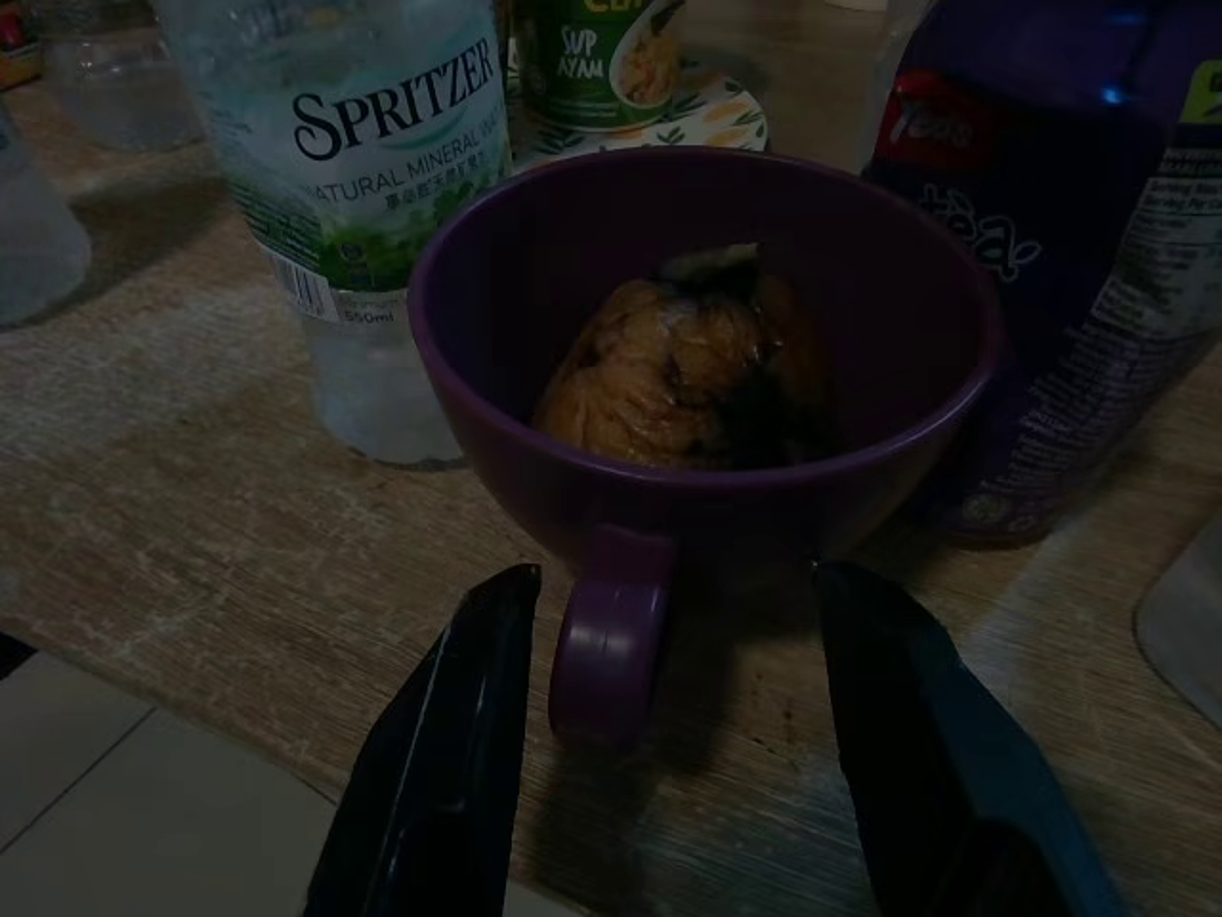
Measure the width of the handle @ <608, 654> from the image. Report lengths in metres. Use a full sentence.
To grasp the handle @ <608, 654>, the gripper must open about 0.013 metres.

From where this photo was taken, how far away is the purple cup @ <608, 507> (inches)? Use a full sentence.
From where the picture was taken, the purple cup @ <608, 507> is about 4.2 inches away.

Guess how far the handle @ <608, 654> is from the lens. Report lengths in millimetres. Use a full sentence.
Seen from the camera, the handle @ <608, 654> lies at a depth of 100 millimetres.

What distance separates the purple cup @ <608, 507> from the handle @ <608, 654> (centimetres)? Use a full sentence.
The direct distance between the purple cup @ <608, 507> and the handle @ <608, 654> works out to 2.0 centimetres.

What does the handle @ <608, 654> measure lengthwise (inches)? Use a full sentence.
At full length, the handle @ <608, 654> measures close to 1.1 inches.

